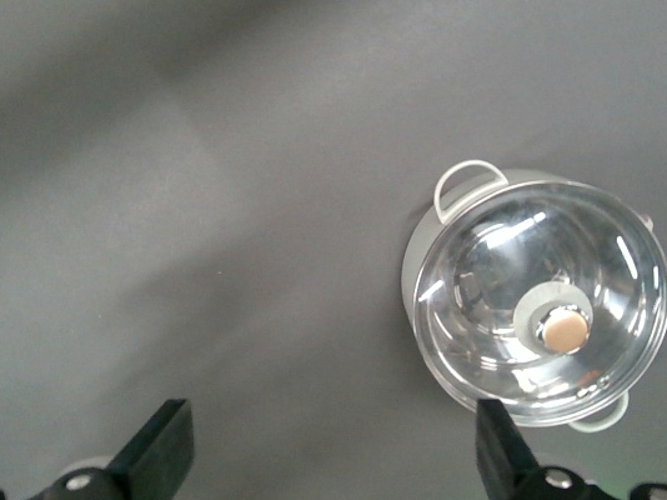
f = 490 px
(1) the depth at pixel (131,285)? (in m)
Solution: Maybe 0.60 m.
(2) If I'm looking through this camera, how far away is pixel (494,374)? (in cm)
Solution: Estimated at 51 cm.
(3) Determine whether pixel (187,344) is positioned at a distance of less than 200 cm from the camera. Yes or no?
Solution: yes
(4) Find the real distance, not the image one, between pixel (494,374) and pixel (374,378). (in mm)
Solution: Estimated: 160 mm.
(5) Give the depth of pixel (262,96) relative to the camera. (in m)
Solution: That's 0.55 m.
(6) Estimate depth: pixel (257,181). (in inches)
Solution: Around 22 in.
